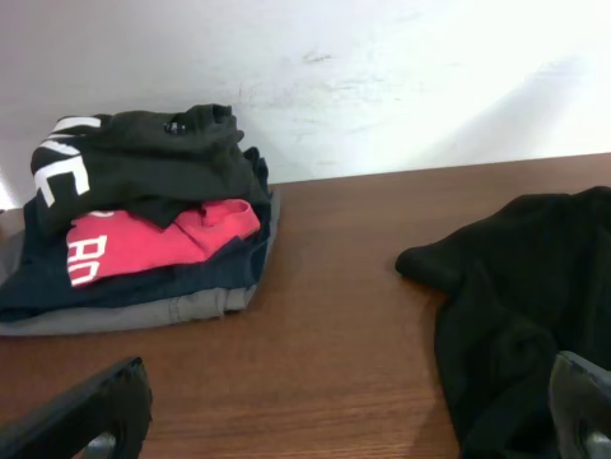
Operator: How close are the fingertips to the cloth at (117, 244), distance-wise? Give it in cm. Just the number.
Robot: 33.3
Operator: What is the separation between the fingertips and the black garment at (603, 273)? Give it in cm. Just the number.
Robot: 33.4
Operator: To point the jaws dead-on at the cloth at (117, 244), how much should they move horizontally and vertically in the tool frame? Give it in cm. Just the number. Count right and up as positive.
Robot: [-20.4, -9.6]
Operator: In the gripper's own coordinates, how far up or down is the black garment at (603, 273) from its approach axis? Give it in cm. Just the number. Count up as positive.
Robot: -11.5
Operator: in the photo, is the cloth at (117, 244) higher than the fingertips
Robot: yes
